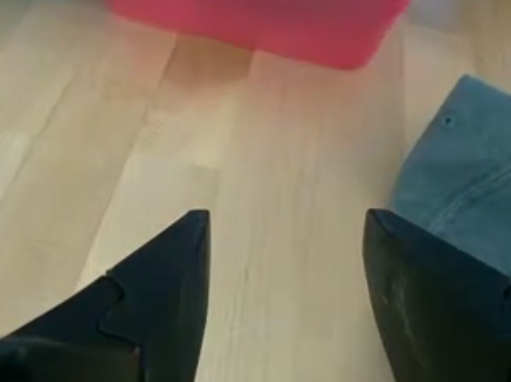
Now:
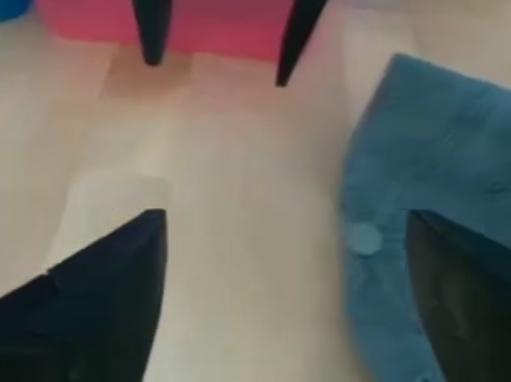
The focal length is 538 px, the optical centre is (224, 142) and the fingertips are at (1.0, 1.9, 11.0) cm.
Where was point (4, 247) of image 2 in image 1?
[54, 218]
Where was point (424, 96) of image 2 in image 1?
[489, 121]
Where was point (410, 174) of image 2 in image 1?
[466, 197]
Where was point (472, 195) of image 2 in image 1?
out of view
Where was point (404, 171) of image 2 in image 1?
[459, 193]
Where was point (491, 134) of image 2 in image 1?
out of view
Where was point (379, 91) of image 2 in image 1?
[442, 111]
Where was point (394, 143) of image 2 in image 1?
[452, 164]
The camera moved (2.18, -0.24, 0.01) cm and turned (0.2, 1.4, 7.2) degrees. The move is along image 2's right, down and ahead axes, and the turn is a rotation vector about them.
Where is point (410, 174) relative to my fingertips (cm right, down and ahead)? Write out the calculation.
Same point in image 1: (466, 197)
Lens distortion: small
With the camera's turn undone = (466, 197) rotated by (-0.2, -1.4, -7.2) degrees = (455, 169)
Disparity in x = 455 - 410 = 45 px
Pixels from centre = 455 - 224 = 231 px
Depth = (focal length * move right - pixels from centre * move ahead) / disparity = (538 * 2.18 - 231 * 0.01) / 45 = (1172.84 - 2.31) / 45 = 1170.53 / 45 = 26.0 cm
Right of the camera = (x - centre x) * depth / focal length = (410 - 224) * 26.0 / 538 = 9.0 cm
Down from the camera = (y - centre y) * depth / focal length = (174 - 142) * 26.0 / 538 = 1.5 cm
From the fingertips = (right, down, depth) - fingertips = (9.0, 1.5, 26.0) - (1.0, 1.9, 11.0) = (8.0, -0.4, 15.0) cm
Between the fingers? no
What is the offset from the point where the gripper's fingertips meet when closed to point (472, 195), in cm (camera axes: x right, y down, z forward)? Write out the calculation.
Same point in image 1: out of view, so can't triangulate
Estimated depth ≈ 25.4 cm
Right of the camera = (x - centre x) * depth / focal length = (472 - 224) * 25.4 / 538 = 11.7 cm
Down from the camera = (y - centre y) * depth / focal length = (195 - 142) * 25.4 / 538 = 2.5 cm
From the fingertips = (right, down, depth) - fingertips = (11.7, 2.5, 25.4) - (1.0, 1.9, 11.0) = (10.7, 0.6, 14.4) cm
Between the fingers? no
